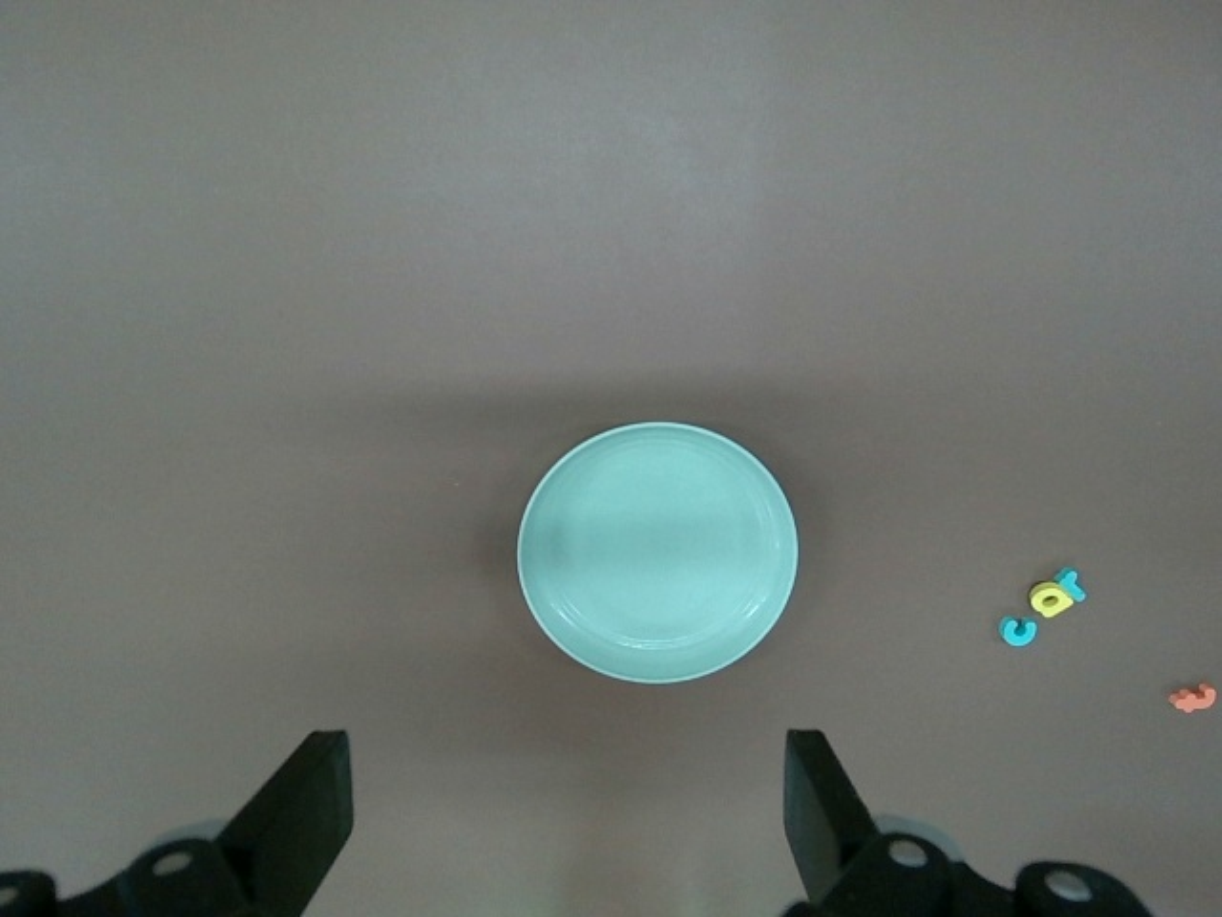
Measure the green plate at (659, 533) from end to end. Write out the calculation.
Real size ≈ 19.7 cm
Endpoints: (518, 553), (797, 553)
Apparent size = 797 - 518 = 279 px
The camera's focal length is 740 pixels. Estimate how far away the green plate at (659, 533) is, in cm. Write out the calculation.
Depth = focal length × real size / apparent size = 740 × 19.7 / 279 = 52.3 cm
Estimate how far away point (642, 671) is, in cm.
55.1
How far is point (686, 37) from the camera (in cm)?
45.8
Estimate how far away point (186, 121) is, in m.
0.47
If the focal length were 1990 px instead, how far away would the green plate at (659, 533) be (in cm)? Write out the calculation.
Depth = focal length × real size / apparent size = 1990 × 19.7 / 279 = 140.5 cm
